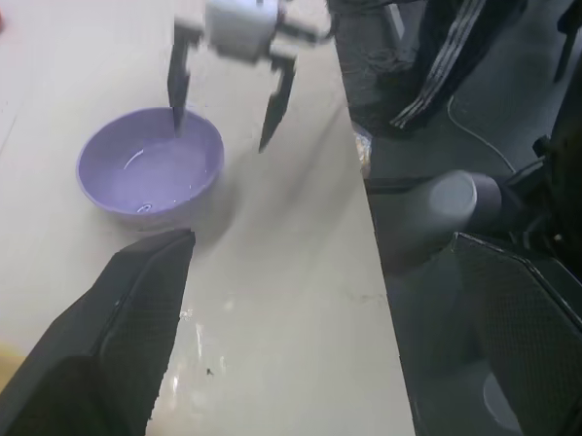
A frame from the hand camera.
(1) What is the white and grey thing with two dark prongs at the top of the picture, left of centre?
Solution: another robot gripper
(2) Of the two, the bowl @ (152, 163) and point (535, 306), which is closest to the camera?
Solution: Point (535, 306), it seems.
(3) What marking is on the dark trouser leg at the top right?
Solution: It has light stripes running lengthwise down the dark fabric.
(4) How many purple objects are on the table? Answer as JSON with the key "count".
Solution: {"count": 1}
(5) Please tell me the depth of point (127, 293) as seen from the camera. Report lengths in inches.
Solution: Estimated at 2.6 inches.
